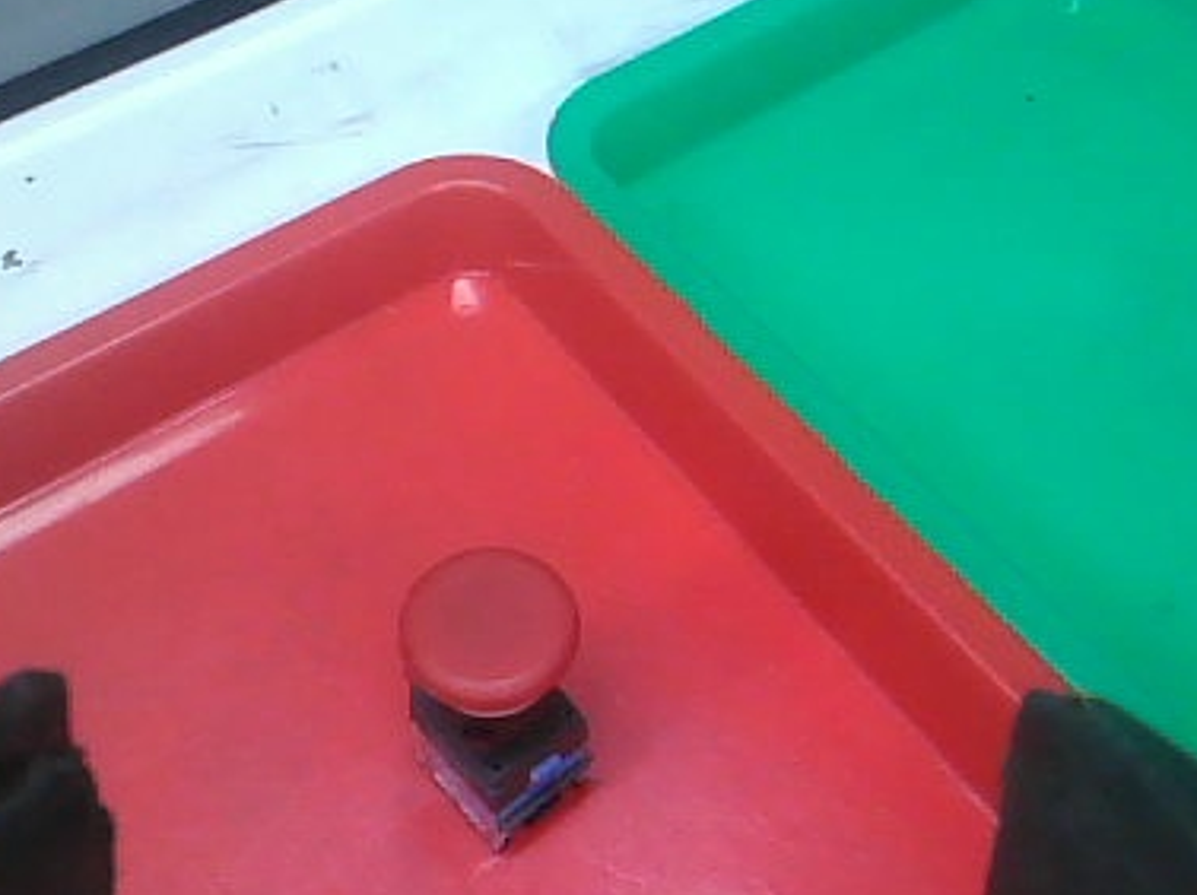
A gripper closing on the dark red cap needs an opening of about 4 cm.
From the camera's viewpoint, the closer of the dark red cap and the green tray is the dark red cap.
